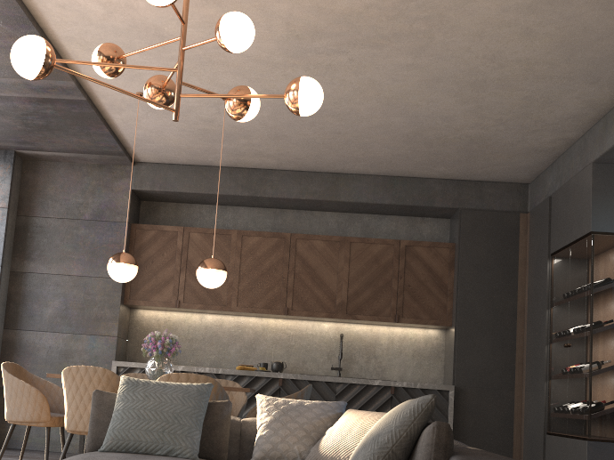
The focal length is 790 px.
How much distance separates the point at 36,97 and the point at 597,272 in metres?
4.71

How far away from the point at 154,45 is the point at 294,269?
430cm

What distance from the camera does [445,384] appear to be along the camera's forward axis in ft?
26.8

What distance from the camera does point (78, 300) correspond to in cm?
793

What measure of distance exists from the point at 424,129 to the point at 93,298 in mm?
3704

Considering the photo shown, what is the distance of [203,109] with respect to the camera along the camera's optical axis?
6.64m

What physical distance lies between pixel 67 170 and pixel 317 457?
5311mm

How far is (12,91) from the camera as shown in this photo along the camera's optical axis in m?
6.30

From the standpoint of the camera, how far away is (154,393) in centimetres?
414

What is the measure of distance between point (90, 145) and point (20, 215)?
123 centimetres

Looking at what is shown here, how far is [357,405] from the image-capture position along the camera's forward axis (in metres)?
7.67

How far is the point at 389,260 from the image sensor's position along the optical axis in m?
8.20

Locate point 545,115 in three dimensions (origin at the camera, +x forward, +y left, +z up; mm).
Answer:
(6378, -1860, 888)

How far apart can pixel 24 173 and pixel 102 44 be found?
14.3ft

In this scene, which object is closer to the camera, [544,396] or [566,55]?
[566,55]

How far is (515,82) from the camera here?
5.79 metres

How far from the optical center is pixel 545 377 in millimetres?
7135

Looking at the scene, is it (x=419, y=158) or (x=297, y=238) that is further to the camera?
(x=297, y=238)

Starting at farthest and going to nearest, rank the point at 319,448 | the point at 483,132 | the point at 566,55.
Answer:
the point at 483,132 → the point at 566,55 → the point at 319,448

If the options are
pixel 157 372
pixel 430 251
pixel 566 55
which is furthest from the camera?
pixel 430 251

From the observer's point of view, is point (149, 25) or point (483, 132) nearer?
point (149, 25)

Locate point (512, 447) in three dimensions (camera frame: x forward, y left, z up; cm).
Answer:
(766, -199, -211)

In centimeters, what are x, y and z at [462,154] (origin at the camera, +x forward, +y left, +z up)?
(744, -142, 69)
